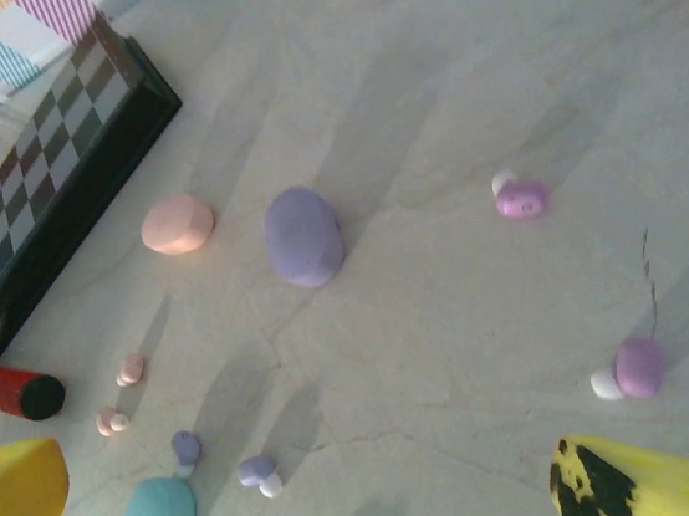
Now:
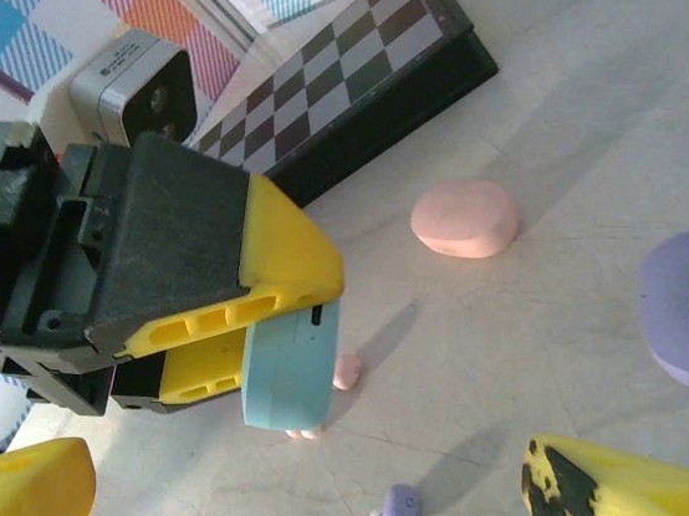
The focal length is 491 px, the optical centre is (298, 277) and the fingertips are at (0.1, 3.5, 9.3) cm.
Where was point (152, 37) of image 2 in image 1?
out of view
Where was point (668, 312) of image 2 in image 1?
[278, 245]
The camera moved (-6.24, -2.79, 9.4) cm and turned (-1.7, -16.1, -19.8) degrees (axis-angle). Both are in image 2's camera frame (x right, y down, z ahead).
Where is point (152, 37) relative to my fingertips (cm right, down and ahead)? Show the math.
In image 1: out of view, so can't triangulate
Depth ≈ 17.6 cm
Right of the camera = (x - centre x) · depth / focal length = (152 - 298) · 17.6 / 491 = -5.2 cm
Down from the camera = (y - centre y) · depth / focal length = (37 - 277) · 17.6 / 491 = -8.6 cm
From the fingertips = (right, down, depth) - fingertips = (-5.2, -8.6, 17.6) - (0.1, 3.5, 9.3) = (-5.3, -12.1, 8.3) cm
Is that point where the fingertips would close? no
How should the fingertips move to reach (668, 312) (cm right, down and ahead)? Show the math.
In image 1: (278, 245)
Lens distortion: small
With the camera's turn undone = (278, 245) rotated by (1.7, 16.1, 19.8) degrees = (431, 249)
Disparity in x = 431 - 668 = -237 px
Pixels from centre = 431 - 298 = 133 px
Depth = (focal length · move right - pixels from centre · move ahead) / disparity = (491 · (-6.24) - 133 · 9.4) / (-237) = (-3063.84 - 1250.2) / (-237) = -4314.04 / (-237) = 18.2 cm
Right of the camera ≈ 13.9 cm
Down from the camera ≈ 1.3 cm
From the fingertips = (right, down, depth) - fingertips = (13.9, 1.3, 18.2) - (0.1, 3.5, 9.3) = (13.8, -2.2, 8.9) cm
Is that point where the fingertips would close? no
